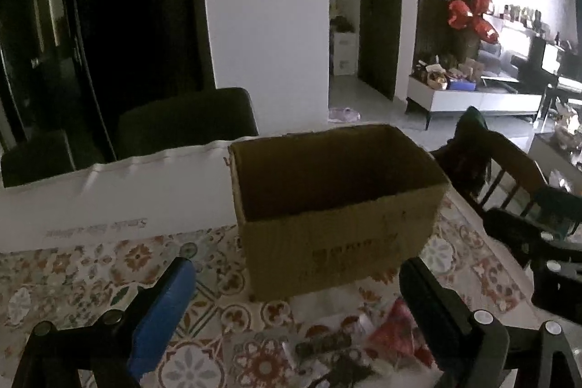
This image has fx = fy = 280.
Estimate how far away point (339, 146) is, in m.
0.384
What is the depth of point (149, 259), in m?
0.388
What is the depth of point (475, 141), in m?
0.614
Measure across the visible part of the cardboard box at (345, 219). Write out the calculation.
True size ≈ 20.0 cm
Opposite edges: (330, 130), (356, 279)
Apparent size = √((356 − 330)² + (279 − 130)²) = 151 px
